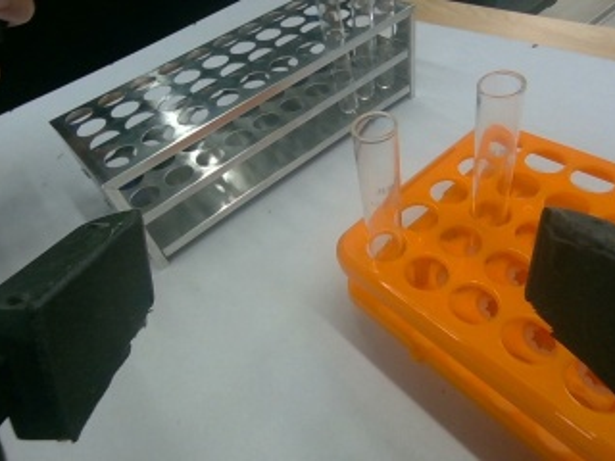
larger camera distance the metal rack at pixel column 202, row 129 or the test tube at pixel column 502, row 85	The metal rack.
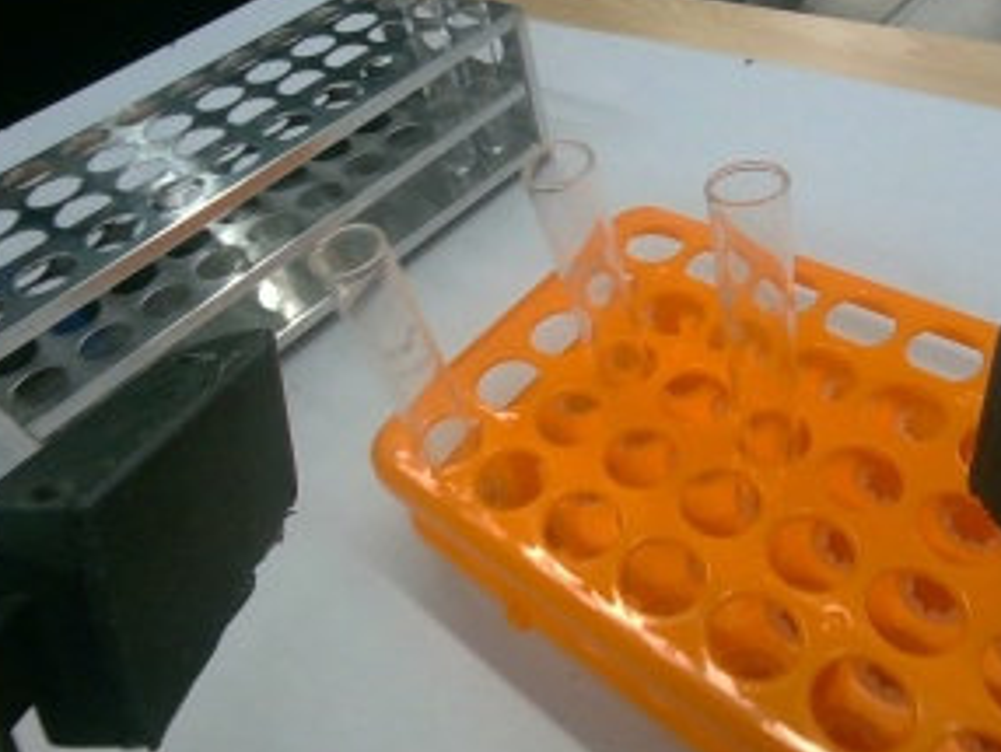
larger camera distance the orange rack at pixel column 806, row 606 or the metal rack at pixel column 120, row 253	The metal rack.
